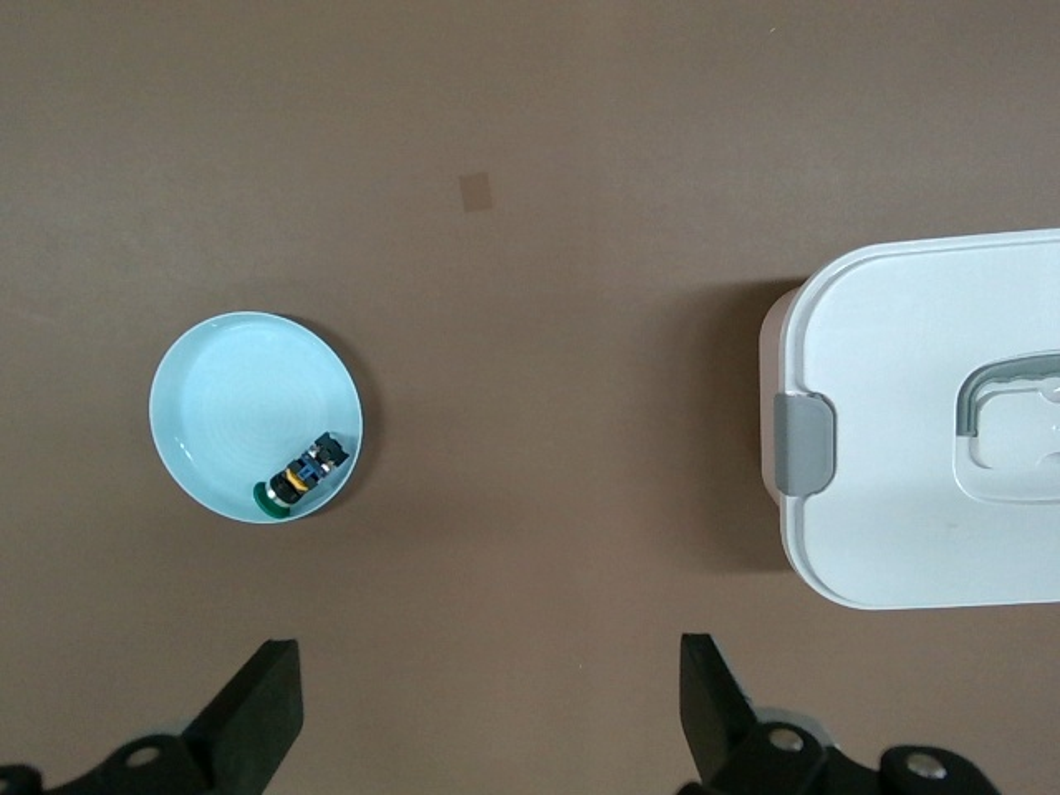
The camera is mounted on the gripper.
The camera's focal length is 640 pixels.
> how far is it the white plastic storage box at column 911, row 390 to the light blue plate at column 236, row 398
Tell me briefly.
Around 527 millimetres, point to point.
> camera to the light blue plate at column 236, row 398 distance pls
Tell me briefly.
566 millimetres.
